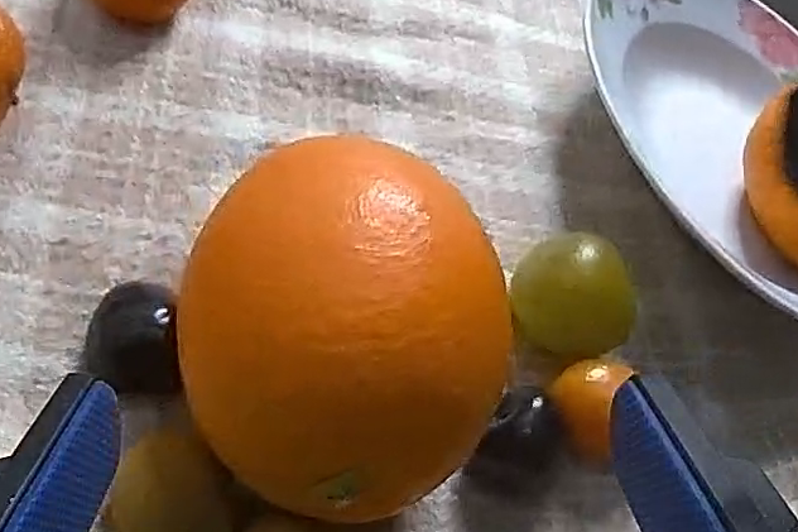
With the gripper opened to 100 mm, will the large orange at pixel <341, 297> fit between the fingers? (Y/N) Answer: Y.
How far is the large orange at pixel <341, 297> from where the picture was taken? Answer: 4.7 in.
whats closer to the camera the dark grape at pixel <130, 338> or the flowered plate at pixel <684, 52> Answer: The dark grape.
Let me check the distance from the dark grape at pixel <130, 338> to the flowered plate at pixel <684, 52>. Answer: 9.9 in.
